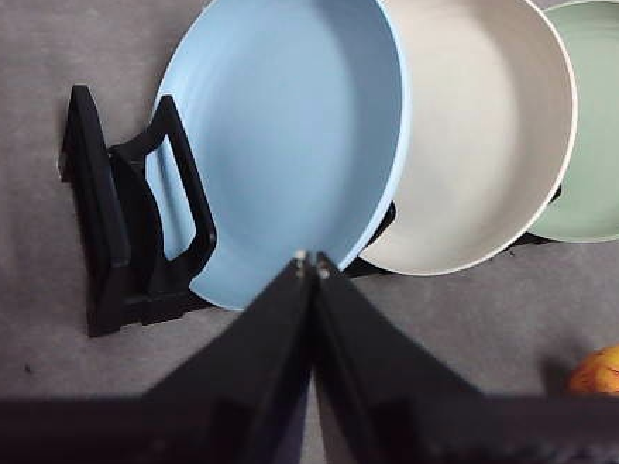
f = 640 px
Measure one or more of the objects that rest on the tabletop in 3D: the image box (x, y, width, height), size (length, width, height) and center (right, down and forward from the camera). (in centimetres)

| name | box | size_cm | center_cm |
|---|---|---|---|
| black dish rack | [59, 85, 158, 252] | [11.8, 6.6, 7.7] | [-9.9, -1.3, 37.2] |

